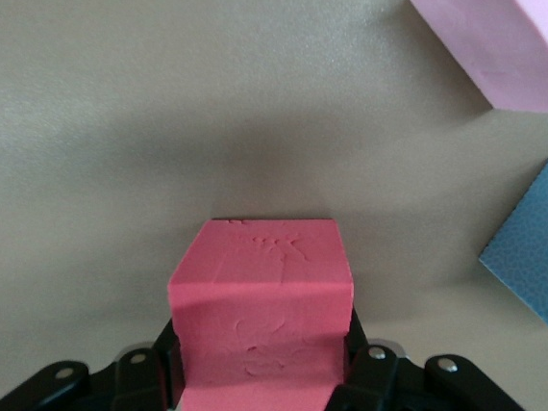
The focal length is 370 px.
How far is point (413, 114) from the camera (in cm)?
16.1
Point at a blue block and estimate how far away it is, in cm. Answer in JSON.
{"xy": [541, 252], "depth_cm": 14.5}
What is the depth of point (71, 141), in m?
0.167
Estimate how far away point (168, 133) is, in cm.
16.5
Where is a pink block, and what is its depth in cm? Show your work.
Position in the image: (261, 289)
Endpoints: (172, 315), (350, 315)
Apparent span = 350 - 172 = 178 px
Real span: about 5.9 cm
Depth = focal length * real span / apparent span = 370 * 5.9 / 178 = 12.3 cm
